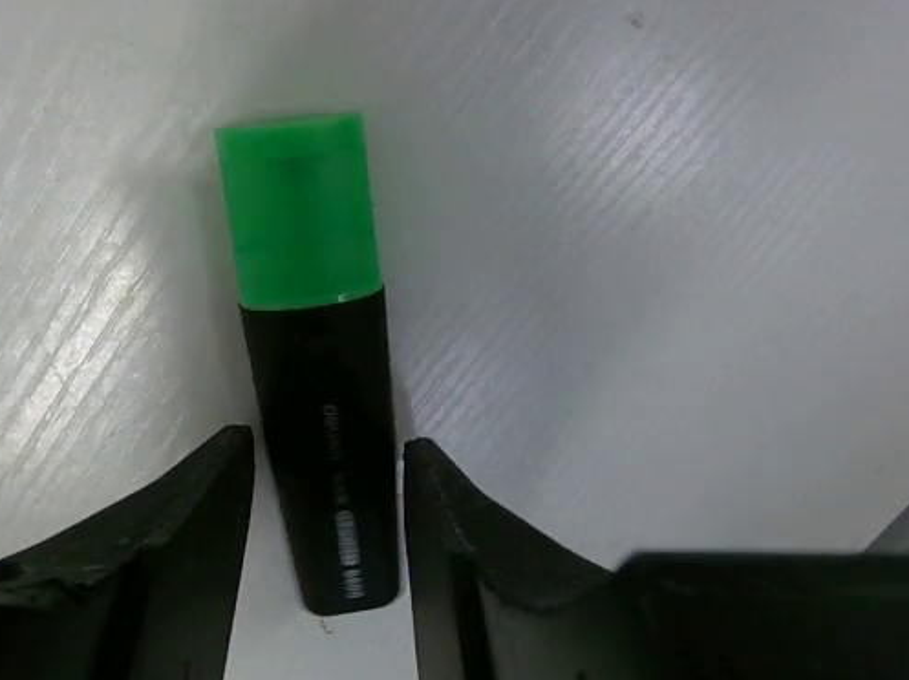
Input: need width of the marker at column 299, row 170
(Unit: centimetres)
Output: 2.6
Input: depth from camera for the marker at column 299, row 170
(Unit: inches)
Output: 4.9
